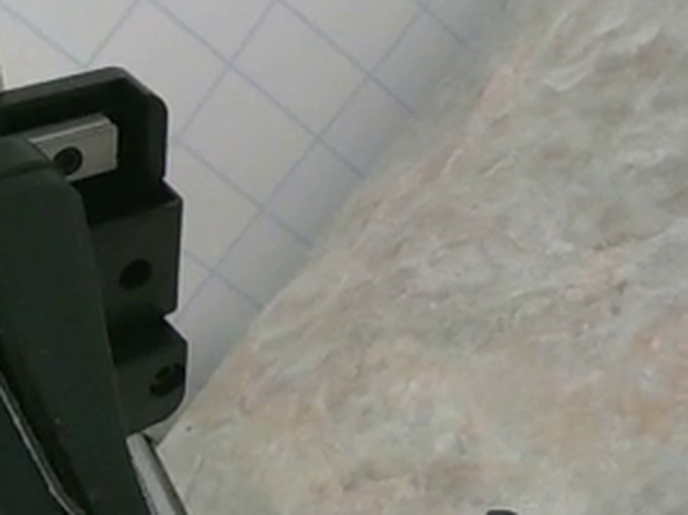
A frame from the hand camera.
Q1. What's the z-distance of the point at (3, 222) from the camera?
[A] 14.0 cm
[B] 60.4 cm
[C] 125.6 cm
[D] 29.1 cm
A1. [A]

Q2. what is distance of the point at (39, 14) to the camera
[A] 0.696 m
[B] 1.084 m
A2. [A]

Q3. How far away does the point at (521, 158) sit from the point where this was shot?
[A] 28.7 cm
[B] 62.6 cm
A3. [B]

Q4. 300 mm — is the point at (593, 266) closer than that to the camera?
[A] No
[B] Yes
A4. [A]

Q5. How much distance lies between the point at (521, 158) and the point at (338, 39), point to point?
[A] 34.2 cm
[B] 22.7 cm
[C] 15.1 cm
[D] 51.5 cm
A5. [B]

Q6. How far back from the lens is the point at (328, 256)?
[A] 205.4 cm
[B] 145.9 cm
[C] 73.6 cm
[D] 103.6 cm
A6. [C]

